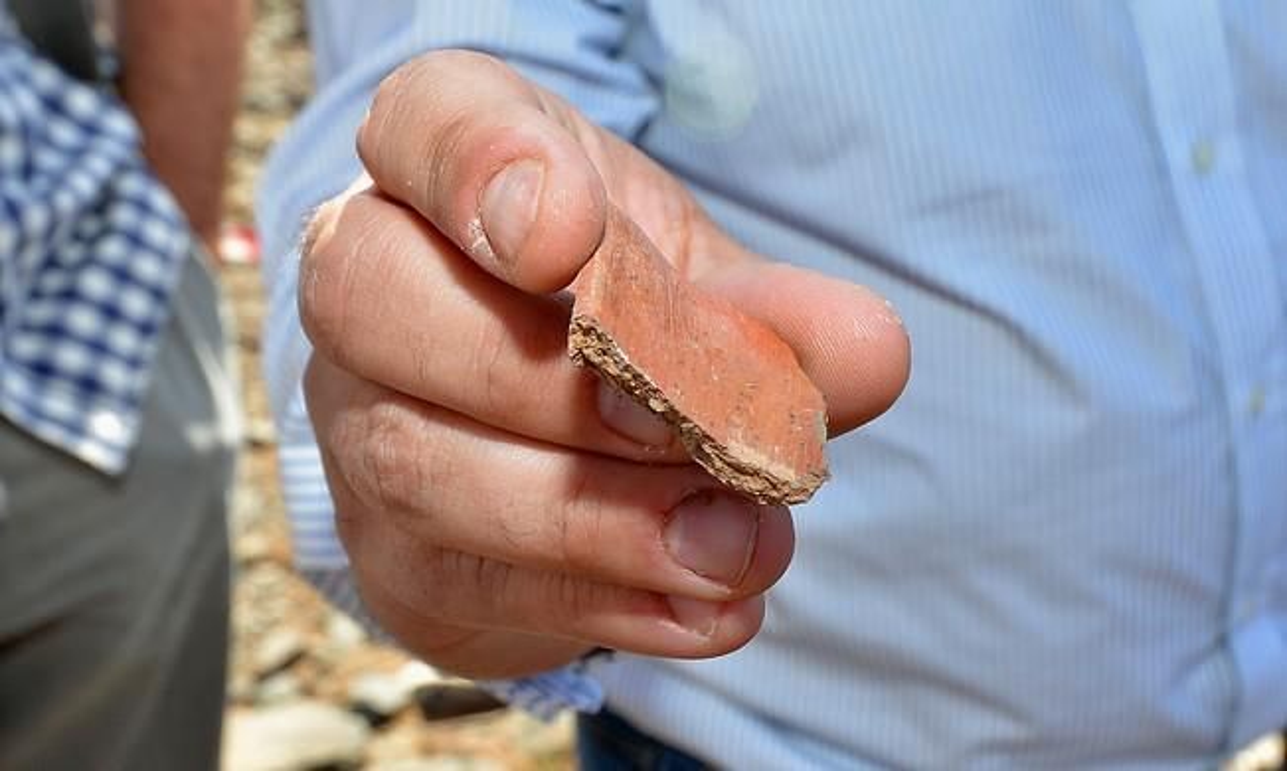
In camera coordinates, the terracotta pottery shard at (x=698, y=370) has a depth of 0.36 metres.
